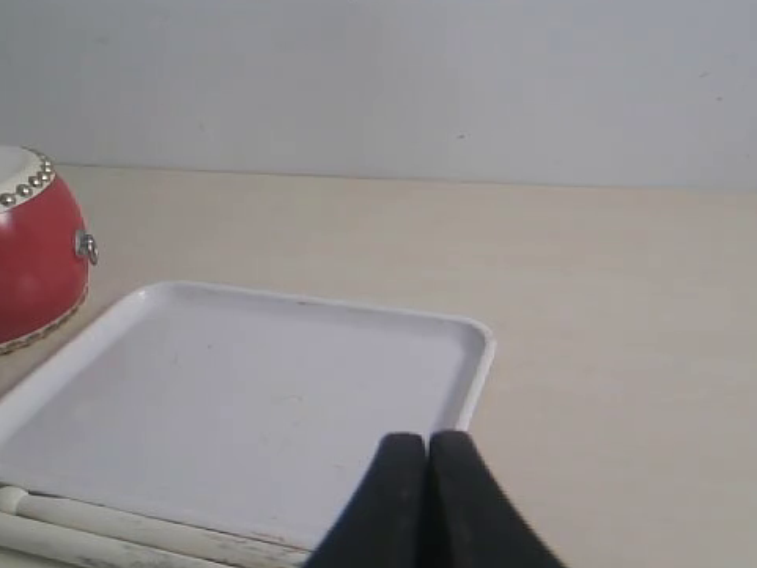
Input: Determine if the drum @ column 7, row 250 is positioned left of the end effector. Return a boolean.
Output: true
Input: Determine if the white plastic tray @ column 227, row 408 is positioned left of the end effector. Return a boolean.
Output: true
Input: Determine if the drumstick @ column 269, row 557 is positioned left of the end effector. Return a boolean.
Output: true
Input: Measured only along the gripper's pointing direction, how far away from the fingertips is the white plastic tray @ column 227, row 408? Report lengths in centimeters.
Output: 27.8 centimeters from the fingertips.
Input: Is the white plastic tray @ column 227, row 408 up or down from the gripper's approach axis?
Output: You'd move down.
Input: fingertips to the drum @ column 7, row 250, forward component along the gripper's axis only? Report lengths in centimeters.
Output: Estimated 33.5 centimeters.
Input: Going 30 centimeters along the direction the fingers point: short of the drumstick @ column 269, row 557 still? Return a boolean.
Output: false
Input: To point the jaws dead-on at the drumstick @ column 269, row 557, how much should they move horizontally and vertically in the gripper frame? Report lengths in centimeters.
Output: You'd move 6.5 centimeters left and 16.4 centimeters down.
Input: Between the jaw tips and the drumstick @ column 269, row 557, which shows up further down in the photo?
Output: In the photo, the drumstick @ column 269, row 557 appears further down.
